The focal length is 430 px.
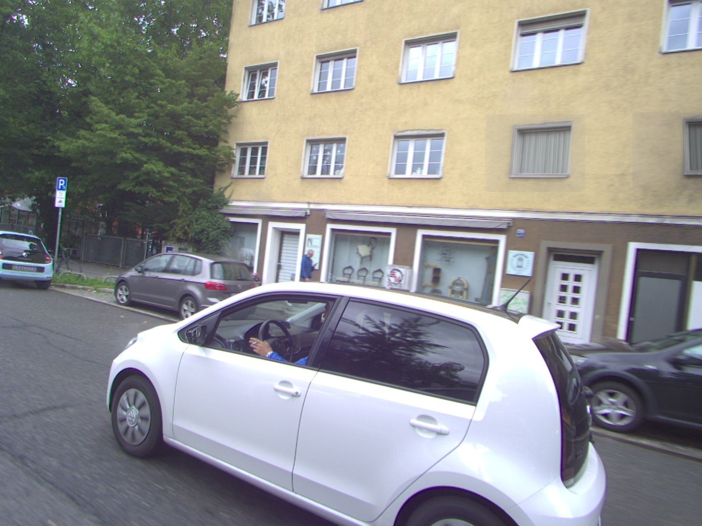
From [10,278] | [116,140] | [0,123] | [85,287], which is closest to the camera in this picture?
[10,278]

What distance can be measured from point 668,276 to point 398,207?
7390mm

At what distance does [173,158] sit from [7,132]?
6.20m

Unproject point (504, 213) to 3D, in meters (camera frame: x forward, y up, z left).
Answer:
(12.92, 1.39, -4.44)

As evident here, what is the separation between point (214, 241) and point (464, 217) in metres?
9.95

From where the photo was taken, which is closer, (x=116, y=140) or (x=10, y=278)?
(x=10, y=278)

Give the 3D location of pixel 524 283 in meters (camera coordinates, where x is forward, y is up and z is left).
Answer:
(12.61, -0.56, -4.90)

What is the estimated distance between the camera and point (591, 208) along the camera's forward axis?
39.4 feet

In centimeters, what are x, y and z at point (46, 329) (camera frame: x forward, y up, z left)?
(697, -108, 512)

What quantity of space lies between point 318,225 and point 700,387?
12.0 meters

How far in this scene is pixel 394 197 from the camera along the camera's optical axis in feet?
47.9

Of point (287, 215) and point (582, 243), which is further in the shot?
point (287, 215)

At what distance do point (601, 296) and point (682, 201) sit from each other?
2.85 metres

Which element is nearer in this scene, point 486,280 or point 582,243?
point 582,243

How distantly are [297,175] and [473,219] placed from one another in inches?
269

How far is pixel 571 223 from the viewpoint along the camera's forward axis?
480 inches

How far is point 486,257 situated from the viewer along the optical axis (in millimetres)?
13500

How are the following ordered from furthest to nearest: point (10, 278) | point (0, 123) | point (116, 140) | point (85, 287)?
point (0, 123) → point (116, 140) → point (85, 287) → point (10, 278)

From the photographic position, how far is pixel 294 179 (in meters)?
16.5

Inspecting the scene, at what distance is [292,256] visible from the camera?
55.6 ft

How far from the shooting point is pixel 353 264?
16.0m

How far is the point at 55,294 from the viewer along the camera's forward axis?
11.8m

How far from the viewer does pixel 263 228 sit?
17.0 meters
